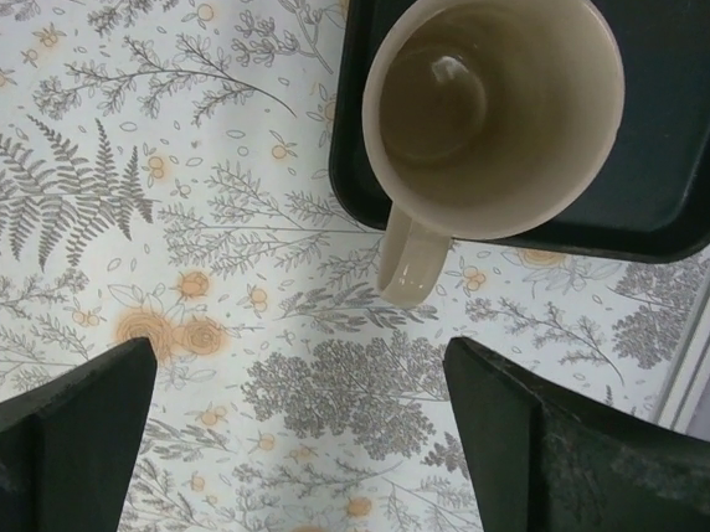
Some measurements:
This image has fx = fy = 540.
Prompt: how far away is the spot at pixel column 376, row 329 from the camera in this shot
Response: 37.5 cm

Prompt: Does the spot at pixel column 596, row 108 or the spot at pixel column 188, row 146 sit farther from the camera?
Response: The spot at pixel column 188, row 146

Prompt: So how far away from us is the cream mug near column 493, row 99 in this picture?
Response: 31.7 cm

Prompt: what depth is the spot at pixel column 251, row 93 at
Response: 32.1 cm

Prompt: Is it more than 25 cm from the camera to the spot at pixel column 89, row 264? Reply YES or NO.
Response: YES

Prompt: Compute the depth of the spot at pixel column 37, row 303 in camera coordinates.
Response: 35.3 cm

